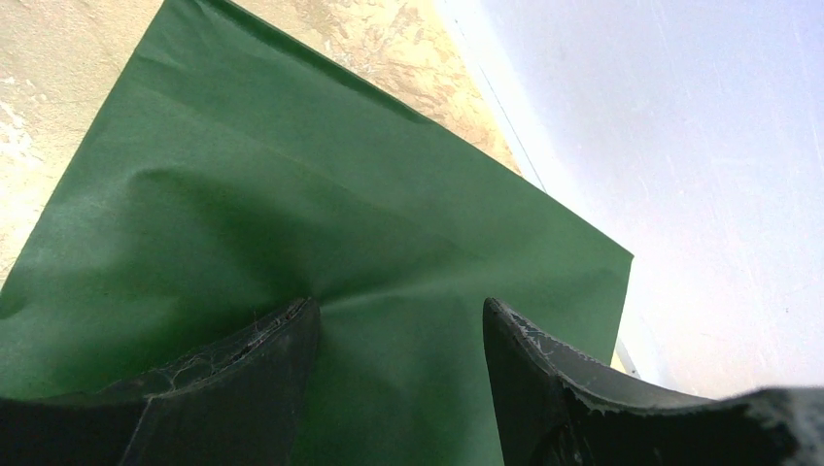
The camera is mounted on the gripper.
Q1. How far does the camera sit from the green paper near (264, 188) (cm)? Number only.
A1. 14.8

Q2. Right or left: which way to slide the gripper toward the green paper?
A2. left

